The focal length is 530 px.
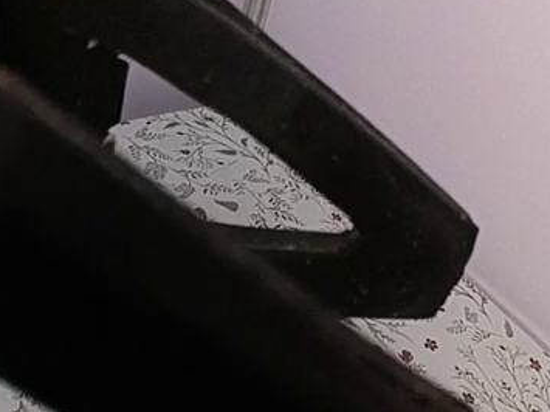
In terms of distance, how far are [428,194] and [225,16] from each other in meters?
0.033

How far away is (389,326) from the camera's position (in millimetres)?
554

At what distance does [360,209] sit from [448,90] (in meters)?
0.630

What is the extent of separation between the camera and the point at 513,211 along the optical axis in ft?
2.012

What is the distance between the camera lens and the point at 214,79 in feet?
0.210

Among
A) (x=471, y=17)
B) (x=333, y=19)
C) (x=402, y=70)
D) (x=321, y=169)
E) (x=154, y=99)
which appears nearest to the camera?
(x=321, y=169)

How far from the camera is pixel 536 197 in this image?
0.585 metres

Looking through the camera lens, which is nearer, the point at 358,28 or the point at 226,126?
the point at 358,28

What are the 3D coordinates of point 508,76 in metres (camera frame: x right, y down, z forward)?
(0.279, -0.156, 0.578)

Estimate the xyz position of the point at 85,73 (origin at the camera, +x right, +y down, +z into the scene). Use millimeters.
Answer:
(-27, -19, 71)

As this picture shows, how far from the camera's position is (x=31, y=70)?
7.1cm

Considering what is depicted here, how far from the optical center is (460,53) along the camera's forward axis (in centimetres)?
61.5

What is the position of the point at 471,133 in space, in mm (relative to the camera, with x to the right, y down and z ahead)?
(248, -92, 632)

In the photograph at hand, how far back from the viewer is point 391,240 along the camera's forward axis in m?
0.068

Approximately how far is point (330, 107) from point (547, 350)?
646 mm

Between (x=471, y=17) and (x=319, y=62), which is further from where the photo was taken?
(x=319, y=62)

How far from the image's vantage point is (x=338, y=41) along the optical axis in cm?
74.9

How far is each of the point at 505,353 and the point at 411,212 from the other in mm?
582

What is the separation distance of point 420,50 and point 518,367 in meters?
0.414

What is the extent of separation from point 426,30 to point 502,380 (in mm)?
438

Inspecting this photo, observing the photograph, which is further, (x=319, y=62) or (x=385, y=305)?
(x=319, y=62)

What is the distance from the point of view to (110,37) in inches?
2.58

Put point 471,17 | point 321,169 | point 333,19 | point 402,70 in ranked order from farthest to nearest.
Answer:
1. point 333,19
2. point 402,70
3. point 471,17
4. point 321,169
